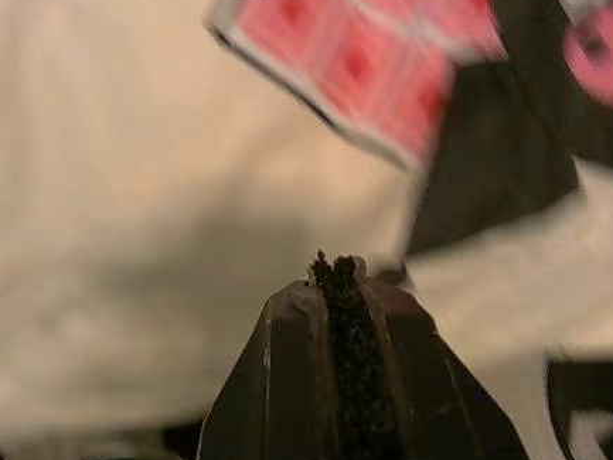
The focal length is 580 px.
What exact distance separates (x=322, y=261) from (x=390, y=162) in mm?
88

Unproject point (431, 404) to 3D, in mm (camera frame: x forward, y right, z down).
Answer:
(67, 14, 20)

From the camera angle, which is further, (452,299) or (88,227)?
(452,299)

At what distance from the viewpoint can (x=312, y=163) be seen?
0.181 m

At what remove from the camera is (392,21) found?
0.182 metres

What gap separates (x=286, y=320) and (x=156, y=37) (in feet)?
0.384

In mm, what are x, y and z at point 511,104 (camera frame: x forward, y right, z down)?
(195, 68, -42)

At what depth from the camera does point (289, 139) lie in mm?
178

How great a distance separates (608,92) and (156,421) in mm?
199

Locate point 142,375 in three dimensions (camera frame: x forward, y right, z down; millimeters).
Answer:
(191, -56, 50)

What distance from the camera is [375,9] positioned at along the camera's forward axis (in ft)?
0.591

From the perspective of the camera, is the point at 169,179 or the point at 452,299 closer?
the point at 169,179

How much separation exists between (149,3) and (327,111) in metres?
0.061

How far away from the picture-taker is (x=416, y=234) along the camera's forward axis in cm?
20.0

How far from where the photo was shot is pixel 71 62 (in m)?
0.161

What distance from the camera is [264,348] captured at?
75 mm

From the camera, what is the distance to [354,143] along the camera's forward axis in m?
0.183

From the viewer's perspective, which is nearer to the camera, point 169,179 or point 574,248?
point 169,179

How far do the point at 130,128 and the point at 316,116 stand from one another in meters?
0.056

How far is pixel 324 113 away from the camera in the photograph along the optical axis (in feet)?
0.589

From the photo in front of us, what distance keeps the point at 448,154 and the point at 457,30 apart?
3.9cm
